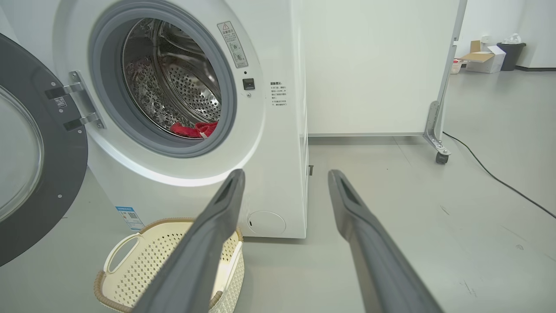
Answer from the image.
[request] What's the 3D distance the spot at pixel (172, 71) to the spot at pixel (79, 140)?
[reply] Approximately 41.4 centimetres.
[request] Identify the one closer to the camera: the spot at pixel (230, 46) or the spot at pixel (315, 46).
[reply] The spot at pixel (230, 46).
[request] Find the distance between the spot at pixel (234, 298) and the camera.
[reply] Approximately 43.9 centimetres.
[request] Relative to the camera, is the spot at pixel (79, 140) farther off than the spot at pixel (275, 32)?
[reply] Yes.
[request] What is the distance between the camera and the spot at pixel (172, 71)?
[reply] Approximately 75.8 centimetres.
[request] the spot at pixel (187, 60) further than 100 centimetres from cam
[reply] No.
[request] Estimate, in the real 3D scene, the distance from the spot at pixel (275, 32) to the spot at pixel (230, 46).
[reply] Approximately 8.5 centimetres.
